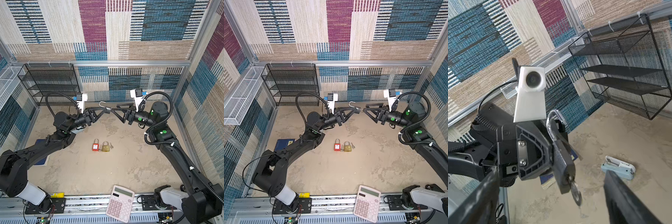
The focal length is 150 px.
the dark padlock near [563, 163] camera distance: 123 mm
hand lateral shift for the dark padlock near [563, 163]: Right by 10 mm
